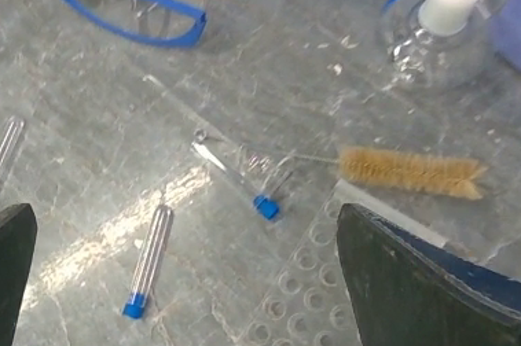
With respect to the gripper tips, the lateral displacement of the rack near (x=326, y=312) is 0.094 m right.
The lateral move that lines the hand up with the stoppered flask near (x=439, y=30) is 0.161 m right.
The left/right displacement of the brush near (x=413, y=170) relative to the tool tip is 0.153 m right.
Along where the gripper points, the separation between its tips and the stoppered flask near (x=439, y=30) is 0.195 m.
